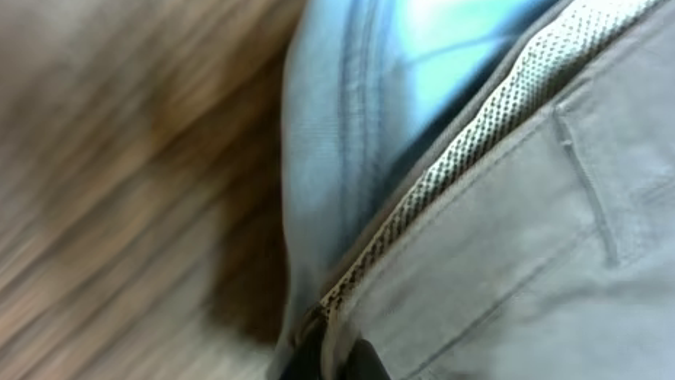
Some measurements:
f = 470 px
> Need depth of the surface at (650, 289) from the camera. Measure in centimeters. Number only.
16.7
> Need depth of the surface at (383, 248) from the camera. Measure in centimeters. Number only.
13.5
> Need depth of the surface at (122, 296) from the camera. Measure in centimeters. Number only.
12.3
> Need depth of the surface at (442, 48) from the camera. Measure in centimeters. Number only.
12.8
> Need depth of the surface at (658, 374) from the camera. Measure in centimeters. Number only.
17.6
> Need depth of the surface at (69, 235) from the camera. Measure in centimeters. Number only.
11.4
